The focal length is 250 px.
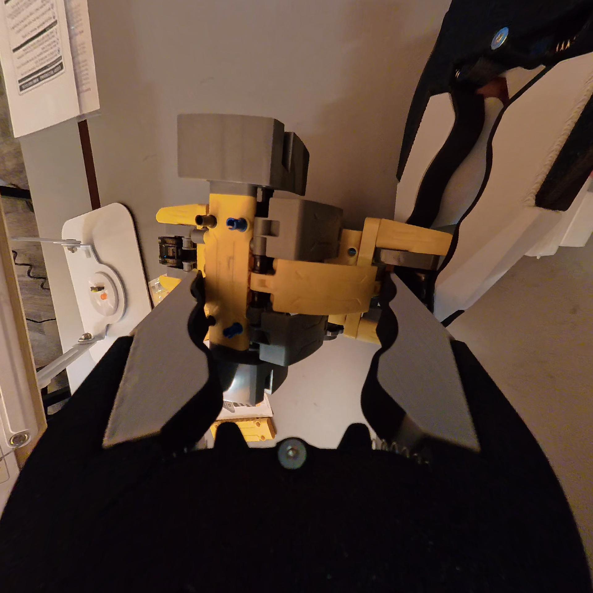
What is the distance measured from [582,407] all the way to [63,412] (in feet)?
0.898

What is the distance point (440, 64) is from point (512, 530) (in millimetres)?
170

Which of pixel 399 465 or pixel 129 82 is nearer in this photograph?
pixel 399 465

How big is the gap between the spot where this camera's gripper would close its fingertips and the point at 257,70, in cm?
19.6

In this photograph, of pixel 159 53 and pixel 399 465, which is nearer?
pixel 399 465

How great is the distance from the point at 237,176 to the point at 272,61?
0.606 feet

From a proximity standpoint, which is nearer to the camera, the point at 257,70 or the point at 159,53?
the point at 257,70

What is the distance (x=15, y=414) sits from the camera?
0.671 feet

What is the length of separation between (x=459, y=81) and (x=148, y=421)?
0.575 ft

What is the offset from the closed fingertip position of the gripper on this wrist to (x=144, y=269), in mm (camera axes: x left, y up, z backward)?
(195, 20, -167)

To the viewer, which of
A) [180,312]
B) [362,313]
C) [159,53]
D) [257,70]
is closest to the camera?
[180,312]

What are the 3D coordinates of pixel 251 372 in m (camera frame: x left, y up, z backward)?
(0.022, -0.038, -0.124)

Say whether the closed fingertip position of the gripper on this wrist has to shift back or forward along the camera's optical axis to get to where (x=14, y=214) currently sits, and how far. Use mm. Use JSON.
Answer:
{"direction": "forward", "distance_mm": 1754}

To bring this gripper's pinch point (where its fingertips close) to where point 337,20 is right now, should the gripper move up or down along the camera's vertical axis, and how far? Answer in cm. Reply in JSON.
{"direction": "up", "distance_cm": 19.2}

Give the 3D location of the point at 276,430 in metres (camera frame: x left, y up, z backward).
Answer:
(0.022, -0.149, -0.276)

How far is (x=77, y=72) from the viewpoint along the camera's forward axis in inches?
12.09

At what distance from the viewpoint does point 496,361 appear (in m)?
0.182

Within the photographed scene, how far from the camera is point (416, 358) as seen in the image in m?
0.080

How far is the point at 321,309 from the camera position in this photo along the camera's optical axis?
0.378 feet

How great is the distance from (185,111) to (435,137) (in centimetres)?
25.1

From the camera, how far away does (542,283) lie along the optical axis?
164 mm

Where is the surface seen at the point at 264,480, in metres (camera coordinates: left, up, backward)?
(0.006, -0.036, -0.048)

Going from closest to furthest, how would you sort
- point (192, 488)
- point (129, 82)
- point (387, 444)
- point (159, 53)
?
1. point (192, 488)
2. point (387, 444)
3. point (159, 53)
4. point (129, 82)

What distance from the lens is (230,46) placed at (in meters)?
0.223

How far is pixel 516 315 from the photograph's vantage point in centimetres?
17.2

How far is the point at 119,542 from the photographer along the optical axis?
0.041m

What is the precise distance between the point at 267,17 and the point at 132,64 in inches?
6.66
